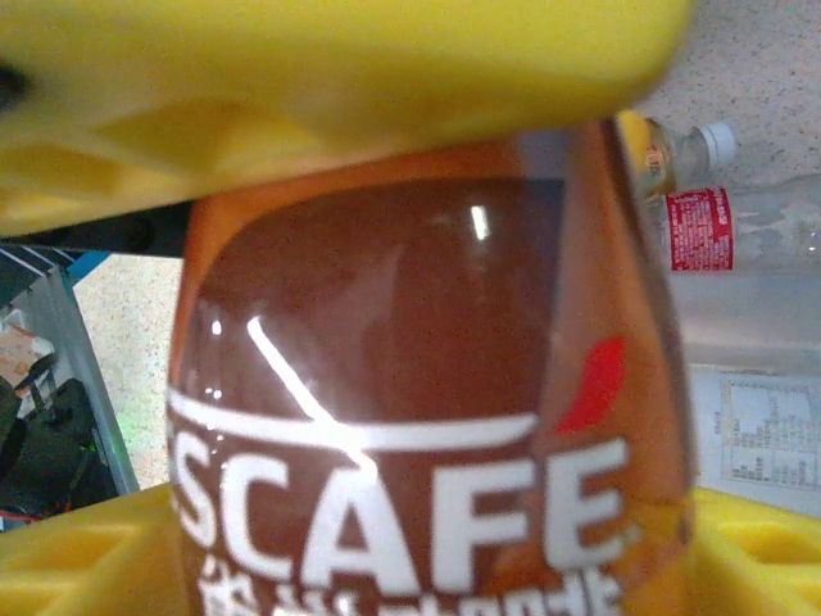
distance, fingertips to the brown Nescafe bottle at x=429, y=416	2 in
